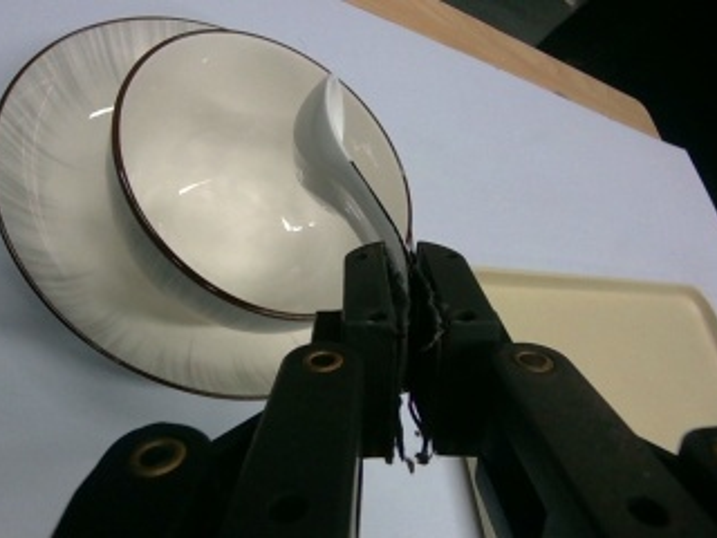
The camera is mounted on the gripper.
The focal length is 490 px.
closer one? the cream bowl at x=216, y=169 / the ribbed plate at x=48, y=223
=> the ribbed plate
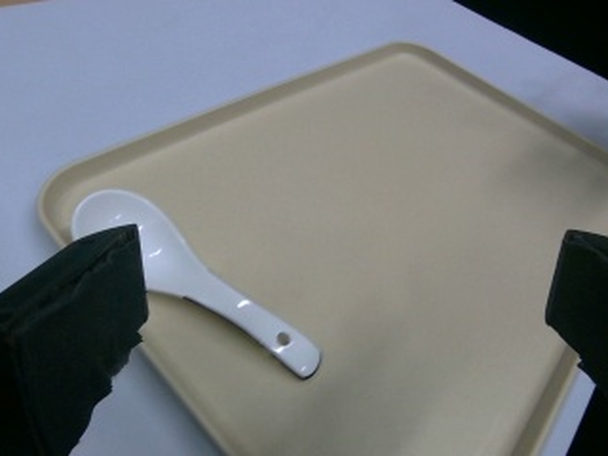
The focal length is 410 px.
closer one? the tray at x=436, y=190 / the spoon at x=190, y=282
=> the spoon
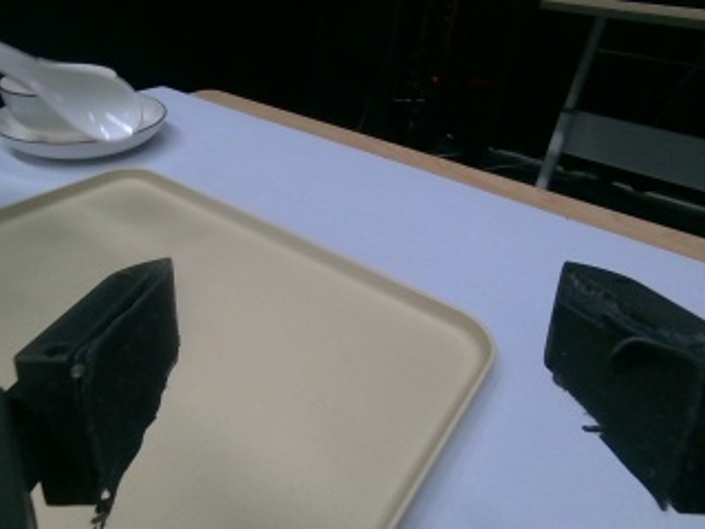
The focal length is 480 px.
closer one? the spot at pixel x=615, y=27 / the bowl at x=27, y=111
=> the bowl at x=27, y=111
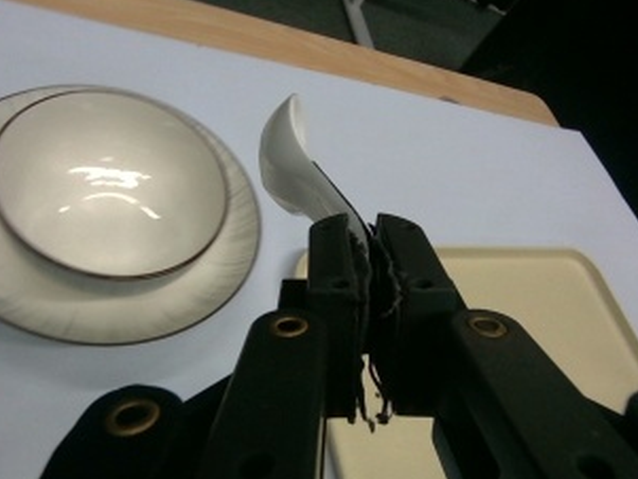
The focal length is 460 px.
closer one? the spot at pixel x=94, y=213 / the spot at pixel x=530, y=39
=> the spot at pixel x=94, y=213
